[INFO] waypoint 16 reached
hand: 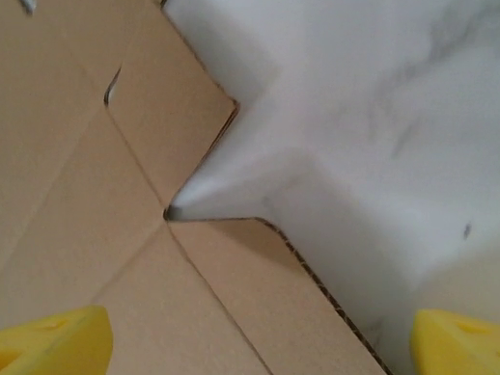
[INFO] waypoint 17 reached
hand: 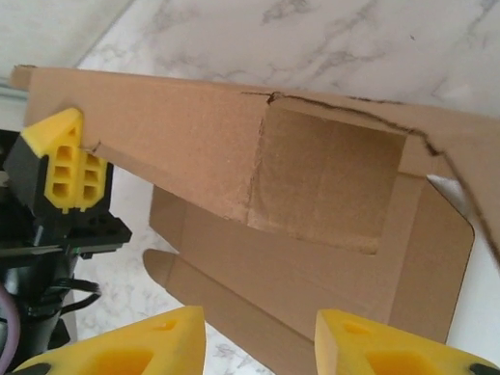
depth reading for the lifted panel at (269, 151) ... 0.133 meters.
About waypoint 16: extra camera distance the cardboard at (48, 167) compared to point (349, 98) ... 0.066 meters.
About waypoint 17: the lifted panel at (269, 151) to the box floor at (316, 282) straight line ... 0.222 meters.
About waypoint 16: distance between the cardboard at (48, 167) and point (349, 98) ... 0.130 meters.
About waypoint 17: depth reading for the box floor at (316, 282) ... 0.326 meters.
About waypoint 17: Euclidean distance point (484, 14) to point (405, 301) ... 0.202 meters.
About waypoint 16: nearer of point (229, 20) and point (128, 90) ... Point (229, 20).
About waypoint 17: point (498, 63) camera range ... 0.233 meters.
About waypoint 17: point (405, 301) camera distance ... 0.272 meters.
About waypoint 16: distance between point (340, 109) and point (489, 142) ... 0.035 meters.
